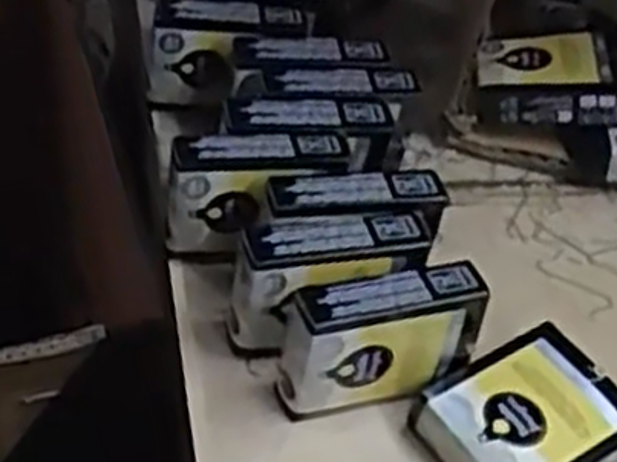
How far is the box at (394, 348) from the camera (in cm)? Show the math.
Edge pixels: (279, 357), (484, 318)
Physical size ≈ 8.0 cm
Size in the image = √((484 − 279)² + (357 − 318)²) = 209 px
Focal length ≈ 1110 px
Distance from the camera = focal length × physical size / size in the image = 1110 × 8.0 / 209 = 42.5 cm
